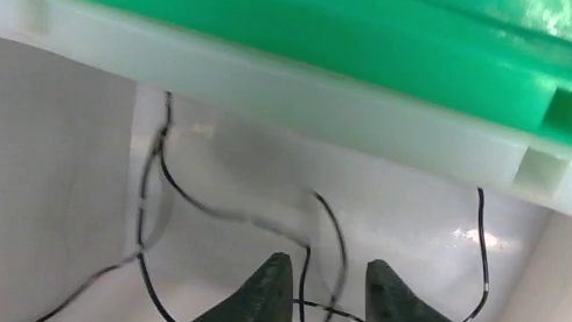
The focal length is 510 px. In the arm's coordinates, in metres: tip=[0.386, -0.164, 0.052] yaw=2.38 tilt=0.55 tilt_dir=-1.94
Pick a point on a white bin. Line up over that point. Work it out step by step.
White bin: at (23, 74)
Going straight down, the gripper lands at: (346, 228)
Gap right in the picture ≈ -0.067 m
Gap up in the picture ≈ 0.057 m
Picture right, in the arm's axes = (cos(yaw), sin(yaw)) = (cos(2.38), sin(2.38)) = (-0.724, 0.690)
Picture up, in the arm's axes = (-sin(yaw), cos(yaw)) = (-0.690, -0.724)
Move = gap right × picture right + gap up × picture up = -0.067 × (-0.724, 0.690) + 0.057 × (-0.690, -0.724) = (0.009, -0.087) m
Target = tip + move = (0.386, -0.164) + (0.009, -0.087) = (0.395, -0.251) m
Distance to move = √(0.009² + (-0.087)²) = 0.087 m
Lined up already (within 0.02 m)? 0.087 ≥ 0.02, so no
